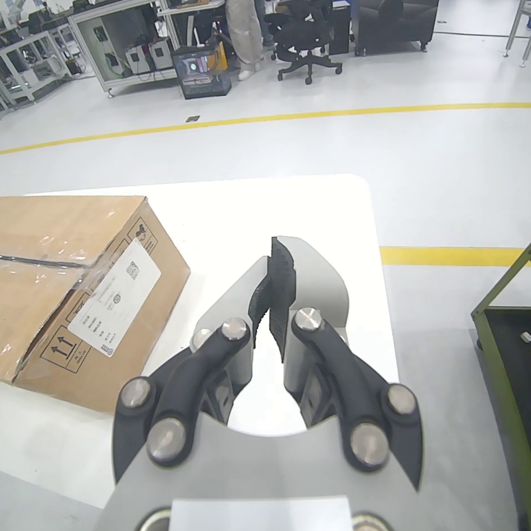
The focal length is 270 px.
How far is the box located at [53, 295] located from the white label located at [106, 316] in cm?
around 5.9 cm
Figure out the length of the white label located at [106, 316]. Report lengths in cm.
around 12.5 cm
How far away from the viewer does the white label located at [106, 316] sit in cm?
around 30.7 cm
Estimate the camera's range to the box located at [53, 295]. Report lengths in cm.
around 26.6 cm
